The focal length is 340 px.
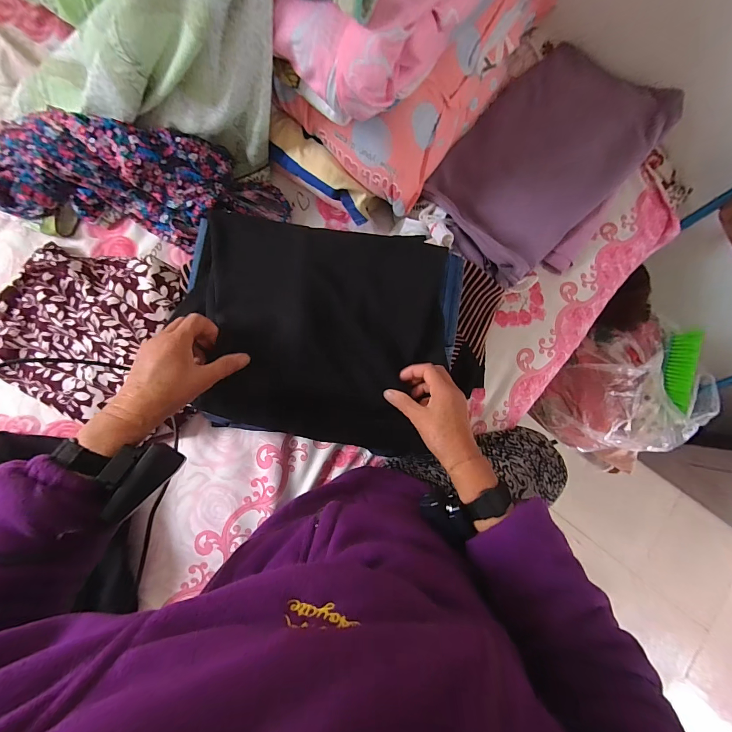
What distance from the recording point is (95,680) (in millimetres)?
156

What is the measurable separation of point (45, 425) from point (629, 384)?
1.105 metres

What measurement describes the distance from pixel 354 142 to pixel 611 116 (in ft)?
1.494

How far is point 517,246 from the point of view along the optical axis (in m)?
0.595

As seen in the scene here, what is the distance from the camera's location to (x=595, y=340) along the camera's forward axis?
0.789m

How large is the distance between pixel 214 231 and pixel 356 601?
426mm

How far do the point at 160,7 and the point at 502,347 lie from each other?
1.951 ft

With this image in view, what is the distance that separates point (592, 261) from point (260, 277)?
1.908ft

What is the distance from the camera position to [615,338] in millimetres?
780

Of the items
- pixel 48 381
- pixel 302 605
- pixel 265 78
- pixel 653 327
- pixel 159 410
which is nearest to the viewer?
pixel 302 605

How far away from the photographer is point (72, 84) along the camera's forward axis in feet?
1.519

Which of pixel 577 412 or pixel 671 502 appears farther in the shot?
pixel 671 502

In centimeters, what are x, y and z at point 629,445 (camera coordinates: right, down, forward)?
(63.5, 19.2, 81.8)

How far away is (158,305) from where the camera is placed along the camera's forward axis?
0.468 m

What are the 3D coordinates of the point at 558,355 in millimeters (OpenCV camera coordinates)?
(340, -19, 598)

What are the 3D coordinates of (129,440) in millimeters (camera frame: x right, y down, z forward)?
(-211, 67, 301)

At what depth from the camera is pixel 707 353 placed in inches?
32.22

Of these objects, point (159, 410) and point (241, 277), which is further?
point (241, 277)

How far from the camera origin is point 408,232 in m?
0.566

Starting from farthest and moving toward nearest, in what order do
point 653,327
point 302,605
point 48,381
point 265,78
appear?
point 653,327, point 48,381, point 265,78, point 302,605

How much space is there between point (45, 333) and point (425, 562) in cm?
56.7

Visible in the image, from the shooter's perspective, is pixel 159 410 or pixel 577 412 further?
pixel 577 412

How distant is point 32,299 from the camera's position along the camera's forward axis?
45.7 centimetres
